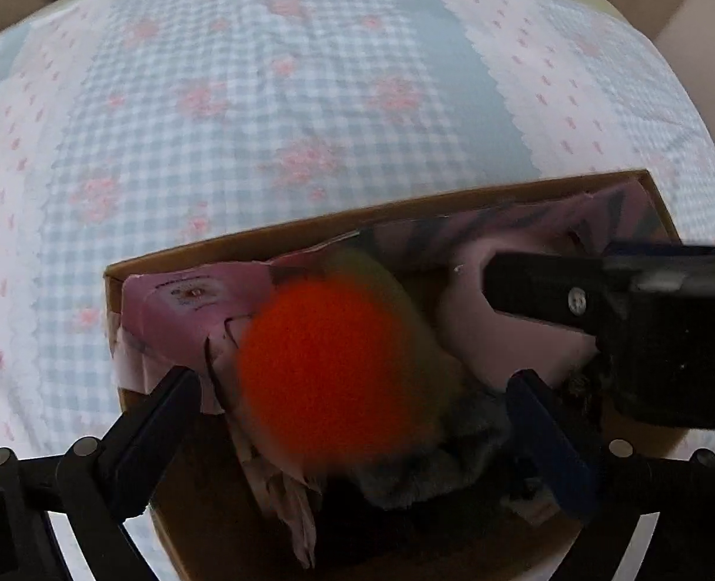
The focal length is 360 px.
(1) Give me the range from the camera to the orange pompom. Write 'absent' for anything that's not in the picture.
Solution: 0.131 meters.
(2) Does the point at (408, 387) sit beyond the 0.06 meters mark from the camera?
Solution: Yes.
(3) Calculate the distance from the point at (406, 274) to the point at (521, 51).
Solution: 0.326 meters.
